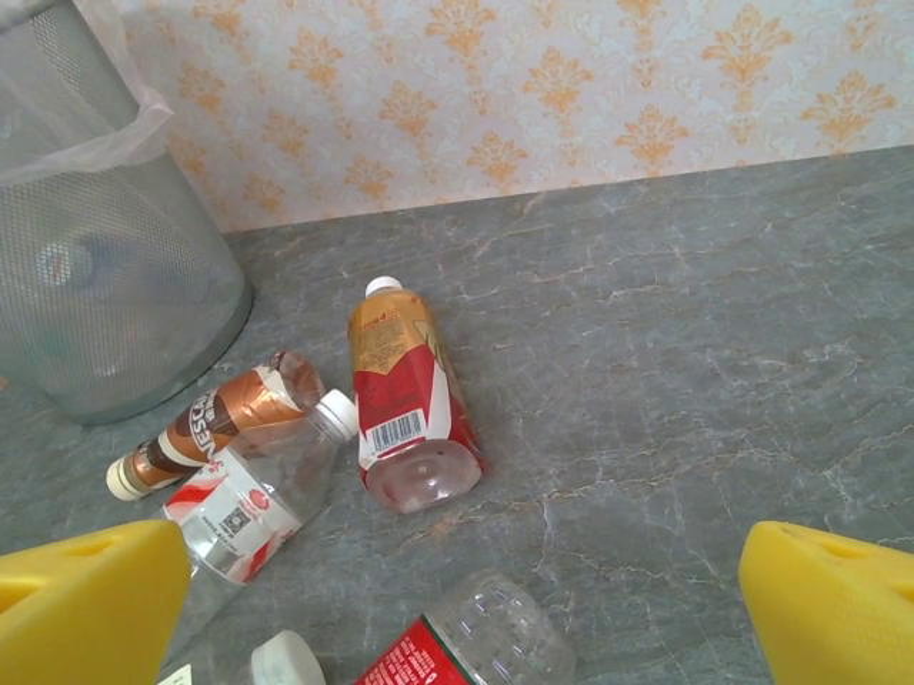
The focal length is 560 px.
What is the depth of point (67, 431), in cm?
50.1
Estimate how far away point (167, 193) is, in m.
0.44
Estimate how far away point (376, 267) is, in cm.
53.3
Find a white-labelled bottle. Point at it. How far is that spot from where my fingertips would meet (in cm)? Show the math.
Where the fingertips would meet: pixel (464, 547), depth: about 9.3 cm
White-labelled bottle: pixel (246, 503), depth: about 31.0 cm
Forward = object depth - fingertip depth = 31.0 - 9.3 = 21.7 cm
Right of the fingertips: about -12.1 cm
Down from the fingertips: about 5.7 cm
Distance = sqrt(forward^2 + right^2 + down^2) = sqrt(21.7^2 + (-12.1)^2 + 5.7^2) = 25.5 cm
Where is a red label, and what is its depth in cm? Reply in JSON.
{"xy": [417, 660], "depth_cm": 22.3}
